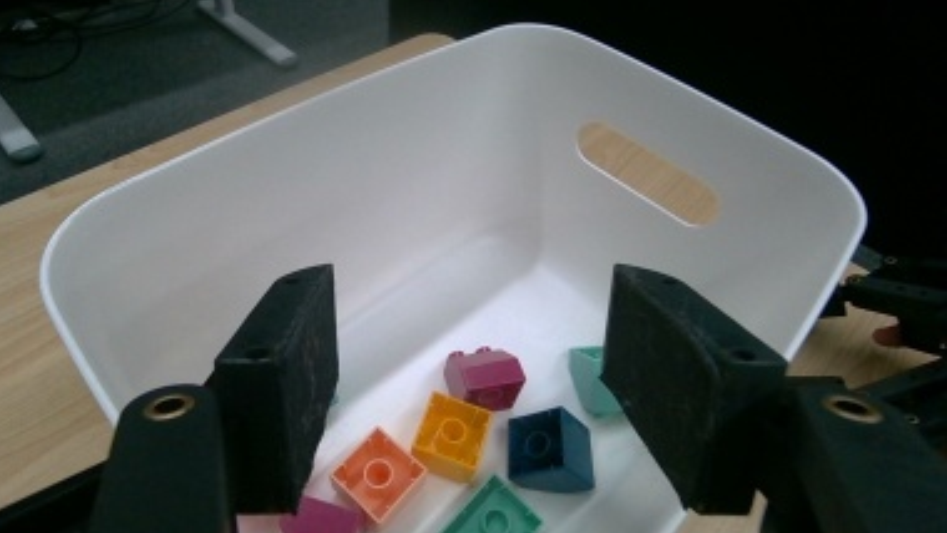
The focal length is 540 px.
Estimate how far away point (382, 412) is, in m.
0.286
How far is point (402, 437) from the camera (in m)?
0.280
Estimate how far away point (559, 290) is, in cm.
35.1
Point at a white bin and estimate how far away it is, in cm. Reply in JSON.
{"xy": [419, 183], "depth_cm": 29.8}
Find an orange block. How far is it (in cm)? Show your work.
Location: (380, 474)
Opposite edges: (354, 452), (405, 500)
Apparent span = √((405 − 354)² + (500 − 452)²) = 70 px
Actual span ≈ 3.1 cm
Distance from the camera = focal length × actual span ÷ apparent span = 540 × 3.1 ÷ 70 = 23.9 cm
